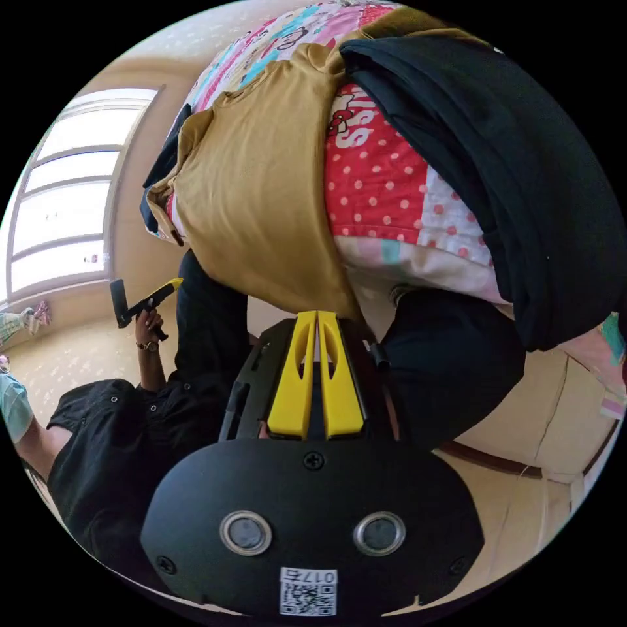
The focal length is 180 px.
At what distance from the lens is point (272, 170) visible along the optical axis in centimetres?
18.5

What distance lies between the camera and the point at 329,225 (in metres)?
0.195

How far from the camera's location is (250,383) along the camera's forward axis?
0.241ft

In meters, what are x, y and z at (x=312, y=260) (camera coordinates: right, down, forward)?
(-0.001, -0.080, 0.239)

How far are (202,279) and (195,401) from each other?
32.2 cm

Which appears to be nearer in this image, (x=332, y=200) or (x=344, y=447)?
(x=344, y=447)

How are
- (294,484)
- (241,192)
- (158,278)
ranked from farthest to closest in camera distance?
(158,278) → (241,192) → (294,484)

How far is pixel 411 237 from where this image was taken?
5.88 inches

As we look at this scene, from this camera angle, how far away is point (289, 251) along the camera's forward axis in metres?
0.248

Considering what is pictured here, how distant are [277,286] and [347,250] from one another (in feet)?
0.538

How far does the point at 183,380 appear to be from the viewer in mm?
361

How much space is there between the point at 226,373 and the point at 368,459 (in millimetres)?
411

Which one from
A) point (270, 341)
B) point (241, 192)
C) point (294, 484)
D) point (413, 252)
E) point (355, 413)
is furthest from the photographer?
point (241, 192)

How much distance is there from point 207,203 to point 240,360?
1.268 feet

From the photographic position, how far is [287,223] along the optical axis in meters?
0.215

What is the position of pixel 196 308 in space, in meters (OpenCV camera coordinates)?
(-0.322, -0.033, 0.443)

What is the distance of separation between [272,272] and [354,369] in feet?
0.868

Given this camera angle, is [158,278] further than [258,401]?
Yes

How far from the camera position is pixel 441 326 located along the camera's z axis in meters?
0.189

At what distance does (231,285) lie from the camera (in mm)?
422

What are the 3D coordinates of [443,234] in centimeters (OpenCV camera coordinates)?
(11.7, -7.7, 13.0)

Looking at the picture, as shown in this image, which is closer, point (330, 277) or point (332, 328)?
point (332, 328)

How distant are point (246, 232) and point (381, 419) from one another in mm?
308
